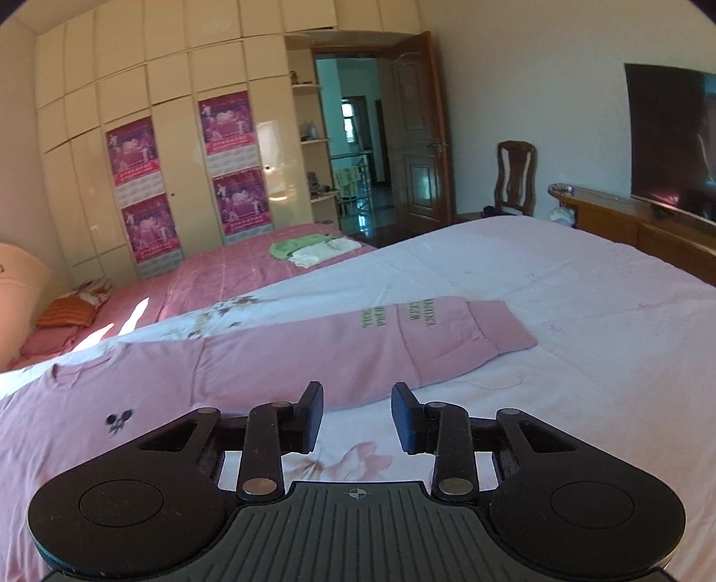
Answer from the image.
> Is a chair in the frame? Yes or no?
Yes
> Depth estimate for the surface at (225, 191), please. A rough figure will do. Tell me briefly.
I'd say 7 ft.
